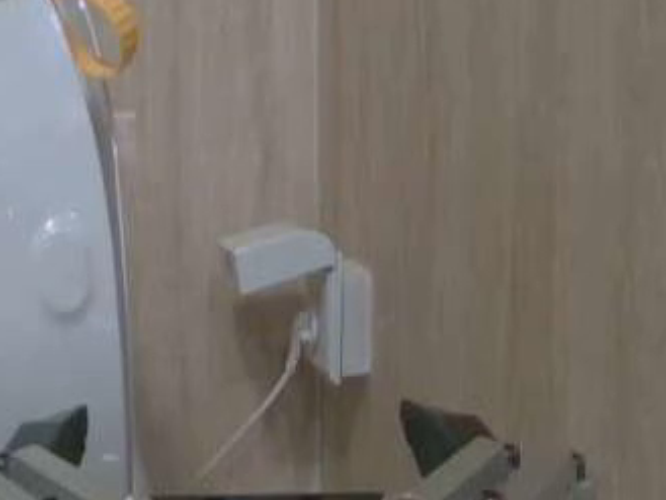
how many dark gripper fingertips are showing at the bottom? Two dark fingertips are showing.
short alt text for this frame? Covered outlet on a wood-look wall
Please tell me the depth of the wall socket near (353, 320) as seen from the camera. 30.1 inches
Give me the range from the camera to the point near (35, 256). 14.6 inches
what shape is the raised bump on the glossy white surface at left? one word Oval
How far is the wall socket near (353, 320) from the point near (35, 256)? 17.5 inches
